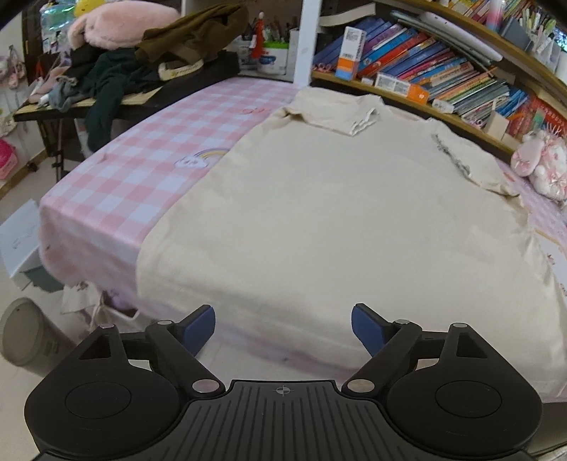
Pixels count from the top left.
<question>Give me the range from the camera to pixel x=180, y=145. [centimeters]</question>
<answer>About 33 centimeters</answer>
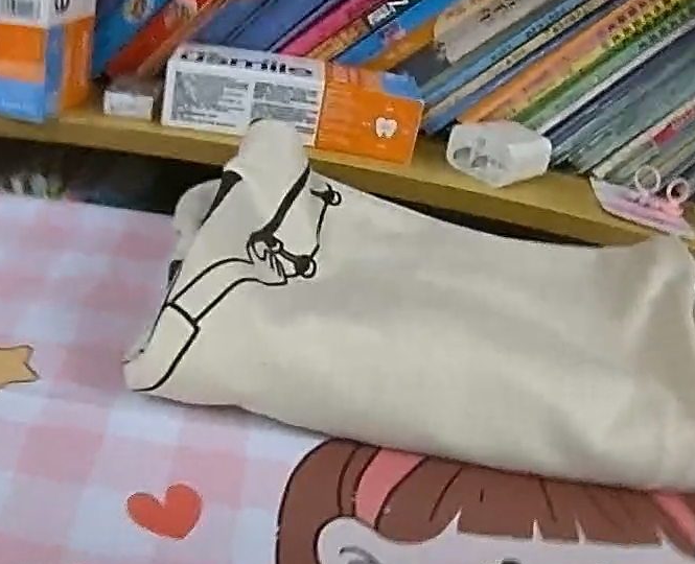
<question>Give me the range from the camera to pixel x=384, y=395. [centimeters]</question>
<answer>About 27 centimeters</answer>
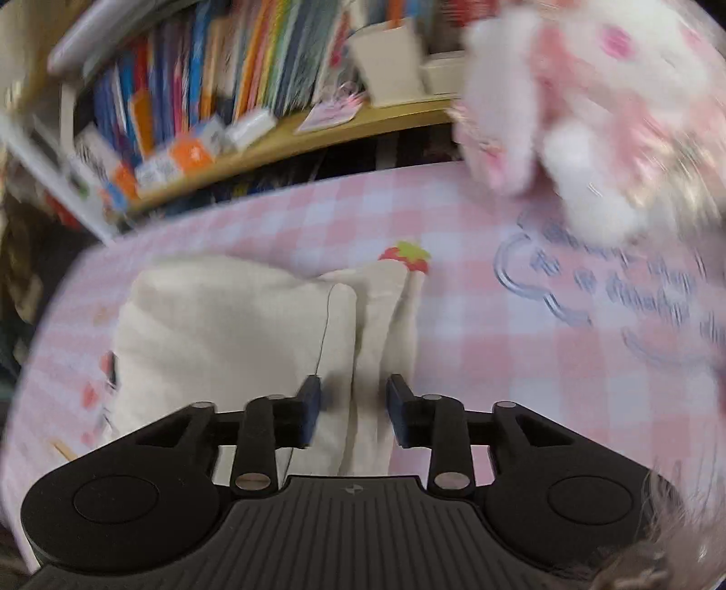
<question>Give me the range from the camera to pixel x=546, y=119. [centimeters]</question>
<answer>About 15 centimeters</answer>
